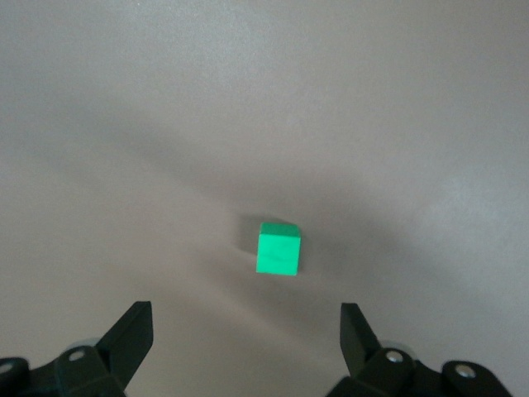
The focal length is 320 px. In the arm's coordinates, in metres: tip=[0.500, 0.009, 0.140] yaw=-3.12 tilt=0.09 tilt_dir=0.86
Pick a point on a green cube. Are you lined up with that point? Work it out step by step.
Green cube: at (278, 250)
Going straight down, the gripper lands at: (261, 261)
Error right in the picture ≈ 0.013 m
Error up in the picture ≈ 0.009 m
Picture right, in the arm's axes = (cos(yaw), sin(yaw)) = (cos(-3.12), sin(-3.12)) = (-1.000, -0.022)
Picture up, in the arm's axes = (-sin(yaw), cos(yaw)) = (0.022, -1.000)
Move = error right · picture right + error up · picture up = 0.013 · (-1.000, -0.022) + 0.009 · (0.022, -1.000) = (-0.013, -0.009) m
Goal = tip + move = (0.500, 0.009) + (-0.013, -0.009) = (0.487, 0.000) m
Distance to move = √((-0.013)² + (-0.009)²) = 0.016 m
Lined up (within 0.02 m)? 0.016 < 0.02, so yes
